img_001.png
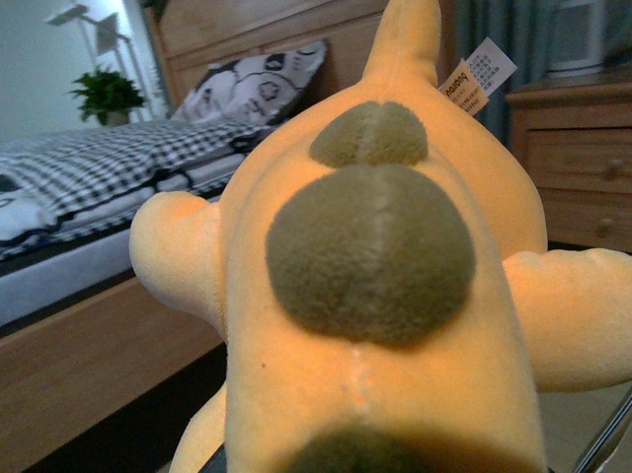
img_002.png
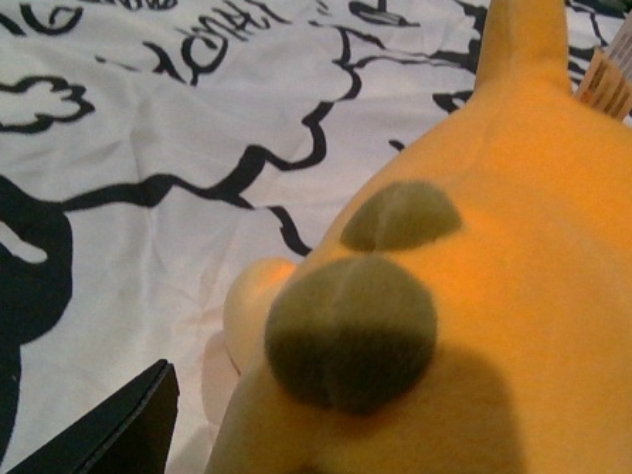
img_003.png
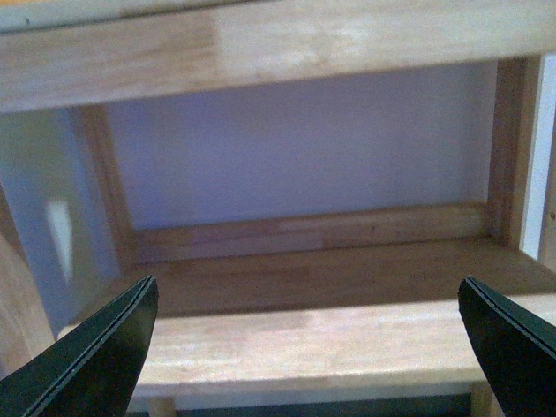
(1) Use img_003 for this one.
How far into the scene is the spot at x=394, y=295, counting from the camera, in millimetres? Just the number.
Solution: 443
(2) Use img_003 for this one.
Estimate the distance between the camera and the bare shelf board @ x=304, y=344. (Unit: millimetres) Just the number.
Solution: 371
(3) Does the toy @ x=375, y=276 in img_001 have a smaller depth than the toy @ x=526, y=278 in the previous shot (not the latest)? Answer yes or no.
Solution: Yes.
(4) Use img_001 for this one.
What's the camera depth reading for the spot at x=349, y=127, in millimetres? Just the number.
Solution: 71
